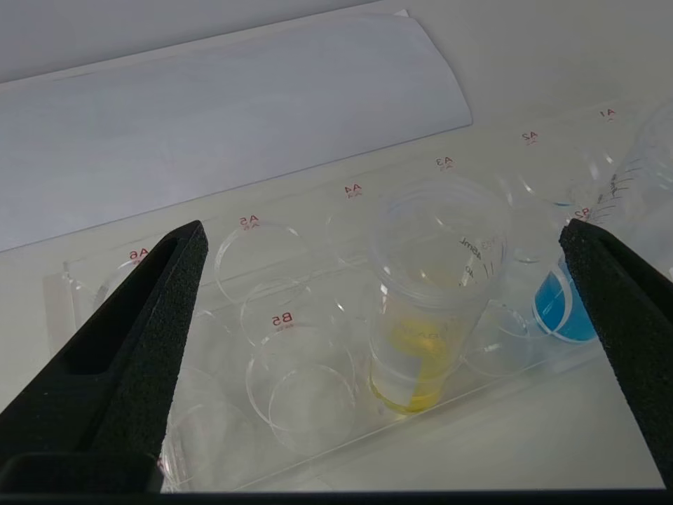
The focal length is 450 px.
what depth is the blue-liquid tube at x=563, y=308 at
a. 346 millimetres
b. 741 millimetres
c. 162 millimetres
c
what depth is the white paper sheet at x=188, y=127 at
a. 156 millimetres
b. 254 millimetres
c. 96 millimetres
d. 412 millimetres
b
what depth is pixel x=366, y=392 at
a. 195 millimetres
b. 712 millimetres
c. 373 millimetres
a
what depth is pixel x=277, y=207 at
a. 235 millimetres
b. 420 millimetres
a
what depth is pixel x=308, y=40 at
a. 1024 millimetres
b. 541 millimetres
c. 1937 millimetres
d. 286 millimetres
d
